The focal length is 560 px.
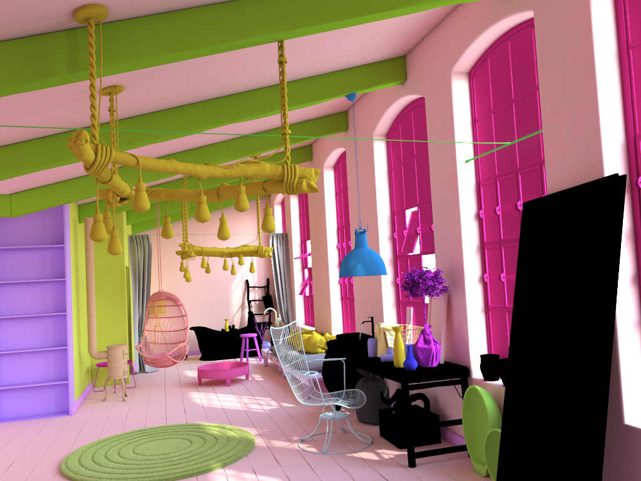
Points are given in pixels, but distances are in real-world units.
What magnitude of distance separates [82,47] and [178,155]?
411 centimetres

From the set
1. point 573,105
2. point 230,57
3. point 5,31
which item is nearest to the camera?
point 5,31

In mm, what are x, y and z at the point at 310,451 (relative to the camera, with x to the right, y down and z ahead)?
(-101, 2001, 5440)

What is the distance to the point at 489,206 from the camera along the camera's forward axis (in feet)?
16.8

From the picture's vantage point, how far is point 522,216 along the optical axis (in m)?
4.26

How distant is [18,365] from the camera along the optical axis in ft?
25.2

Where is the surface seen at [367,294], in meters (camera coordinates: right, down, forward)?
(0.64, 0.65, 7.65)

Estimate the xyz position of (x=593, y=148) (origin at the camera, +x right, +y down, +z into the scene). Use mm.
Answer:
(1762, -634, 3588)

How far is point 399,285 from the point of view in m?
7.10

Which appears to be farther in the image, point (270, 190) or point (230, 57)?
point (230, 57)

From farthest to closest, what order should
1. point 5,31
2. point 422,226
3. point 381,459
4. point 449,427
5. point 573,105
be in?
point 422,226
point 449,427
point 381,459
point 573,105
point 5,31

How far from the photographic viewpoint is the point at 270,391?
8.54m

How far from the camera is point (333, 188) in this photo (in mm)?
9506

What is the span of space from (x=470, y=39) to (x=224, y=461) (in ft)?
14.6

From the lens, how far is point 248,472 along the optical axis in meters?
4.97

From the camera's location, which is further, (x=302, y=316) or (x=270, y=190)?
(x=302, y=316)

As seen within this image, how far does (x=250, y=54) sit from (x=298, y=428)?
160 inches

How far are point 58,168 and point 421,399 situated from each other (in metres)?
4.81

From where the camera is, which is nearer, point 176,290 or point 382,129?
point 382,129

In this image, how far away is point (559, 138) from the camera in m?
3.88

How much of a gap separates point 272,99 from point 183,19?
2257mm

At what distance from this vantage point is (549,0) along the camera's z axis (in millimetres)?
3924

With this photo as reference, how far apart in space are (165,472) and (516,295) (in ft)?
11.0
